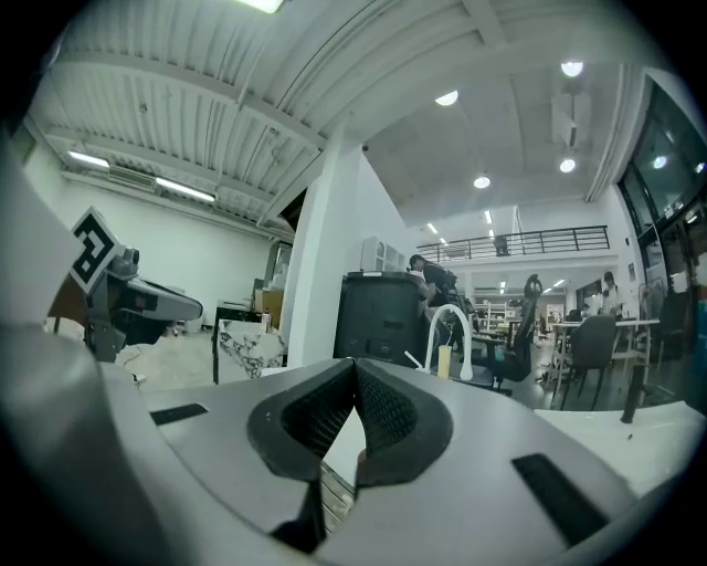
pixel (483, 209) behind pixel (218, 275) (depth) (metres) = 1.34
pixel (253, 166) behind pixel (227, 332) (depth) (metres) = 1.25
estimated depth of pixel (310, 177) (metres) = 2.05
